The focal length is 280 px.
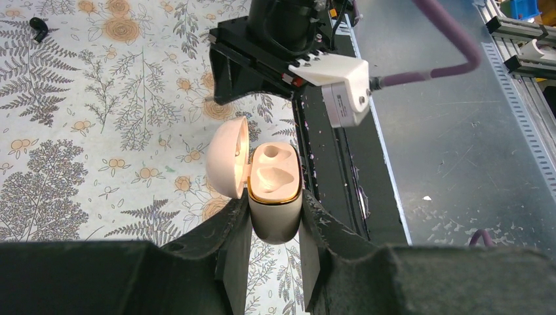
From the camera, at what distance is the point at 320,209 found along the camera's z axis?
11.2 centimetres

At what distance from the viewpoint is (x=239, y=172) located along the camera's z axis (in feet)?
0.387

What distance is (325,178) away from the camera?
39.0 cm

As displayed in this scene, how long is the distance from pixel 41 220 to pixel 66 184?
0.041 metres

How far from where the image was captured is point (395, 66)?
1.682 ft

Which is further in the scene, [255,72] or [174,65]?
[174,65]

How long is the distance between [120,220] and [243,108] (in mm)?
205

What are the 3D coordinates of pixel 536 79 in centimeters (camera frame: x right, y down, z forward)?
(58.4, -18.3, 63.5)

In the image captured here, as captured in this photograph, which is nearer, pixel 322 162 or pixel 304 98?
pixel 322 162

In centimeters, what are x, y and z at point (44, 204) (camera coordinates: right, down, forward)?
(-24.2, 4.5, 28.7)

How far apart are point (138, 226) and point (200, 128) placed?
0.450ft

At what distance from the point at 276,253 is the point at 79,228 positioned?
21.3cm

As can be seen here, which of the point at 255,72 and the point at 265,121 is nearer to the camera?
the point at 255,72

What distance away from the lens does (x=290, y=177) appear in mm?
120

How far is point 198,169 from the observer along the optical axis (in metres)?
0.346

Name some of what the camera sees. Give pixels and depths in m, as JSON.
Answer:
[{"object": "lid", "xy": [228, 156], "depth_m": 0.113}, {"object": "whitish charging case", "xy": [274, 172], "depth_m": 0.125}]

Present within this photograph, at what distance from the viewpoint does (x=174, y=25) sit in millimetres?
413

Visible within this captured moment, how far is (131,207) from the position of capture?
12.18 inches
